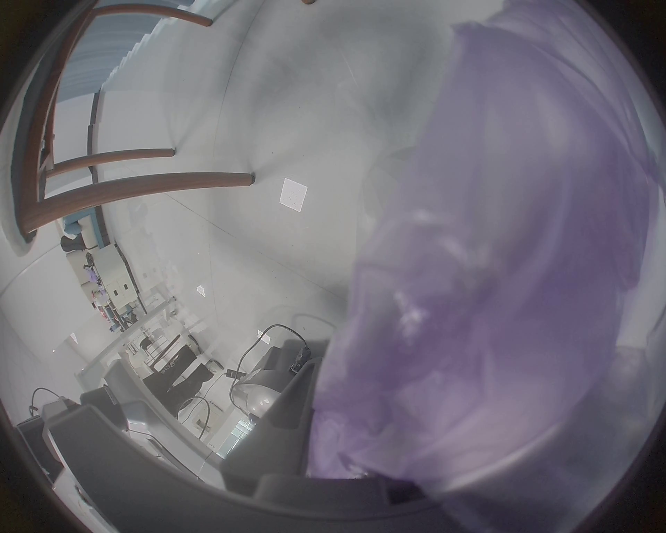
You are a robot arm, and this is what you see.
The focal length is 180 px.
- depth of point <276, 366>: 17 in
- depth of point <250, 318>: 23 in
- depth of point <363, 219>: 12 in
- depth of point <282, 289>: 18 in
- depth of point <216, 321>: 29 in
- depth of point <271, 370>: 15 in
